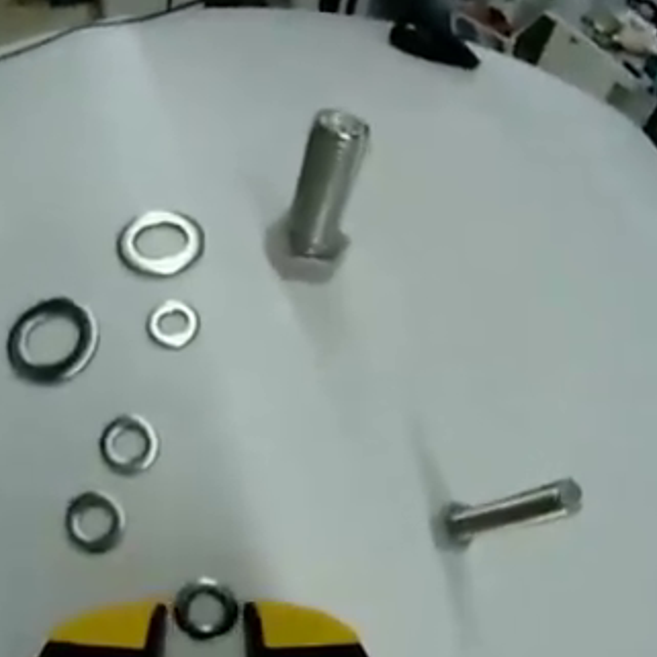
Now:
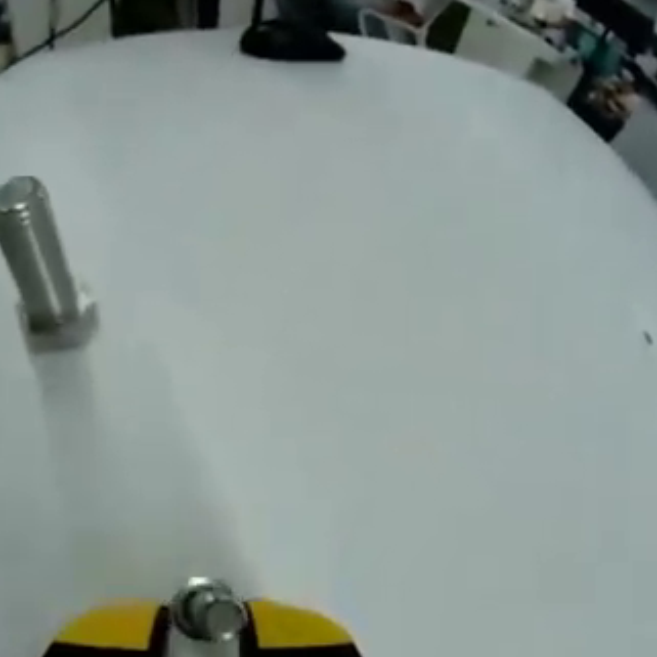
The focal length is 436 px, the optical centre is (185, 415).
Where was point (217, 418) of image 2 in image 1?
[442, 365]
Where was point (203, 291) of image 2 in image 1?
[417, 255]
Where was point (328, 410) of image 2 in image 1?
[515, 374]
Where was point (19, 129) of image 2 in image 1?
[196, 72]
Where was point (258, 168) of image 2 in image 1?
[435, 157]
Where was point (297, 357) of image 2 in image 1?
[492, 326]
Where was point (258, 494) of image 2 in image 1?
[475, 434]
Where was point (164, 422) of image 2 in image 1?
[403, 362]
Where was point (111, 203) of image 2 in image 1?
hidden
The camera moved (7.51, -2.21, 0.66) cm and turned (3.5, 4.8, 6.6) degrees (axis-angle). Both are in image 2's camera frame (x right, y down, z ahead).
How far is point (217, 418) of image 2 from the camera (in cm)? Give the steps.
In image 1: (442, 365)
Lens distortion: too large to triangulate
Depth ≈ 15.2 cm
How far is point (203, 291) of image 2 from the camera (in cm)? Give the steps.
In image 1: (417, 255)
Lens distortion: too large to triangulate
Depth ≈ 17.5 cm
